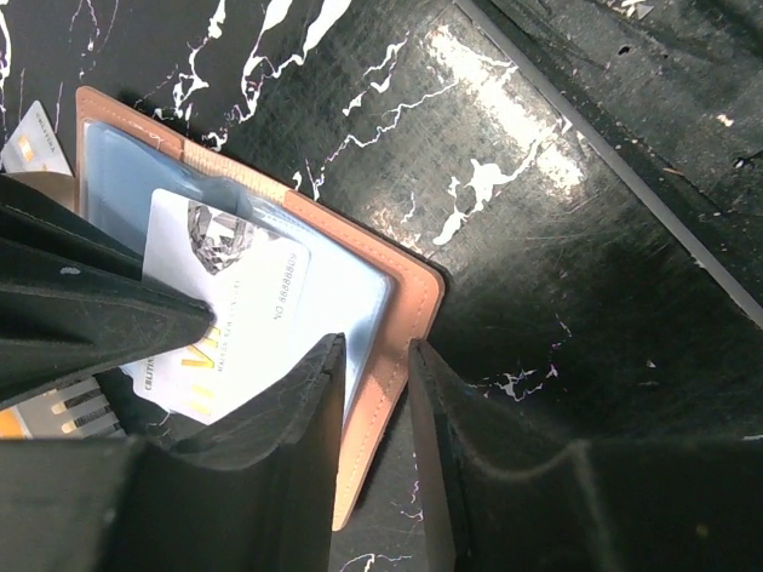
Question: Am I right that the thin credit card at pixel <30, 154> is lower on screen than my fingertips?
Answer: No.

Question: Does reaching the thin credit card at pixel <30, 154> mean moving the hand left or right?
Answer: Left.

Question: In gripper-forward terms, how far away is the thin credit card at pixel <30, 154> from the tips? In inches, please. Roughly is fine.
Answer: Around 5 inches.

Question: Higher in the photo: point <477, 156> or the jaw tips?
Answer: Point <477, 156>.

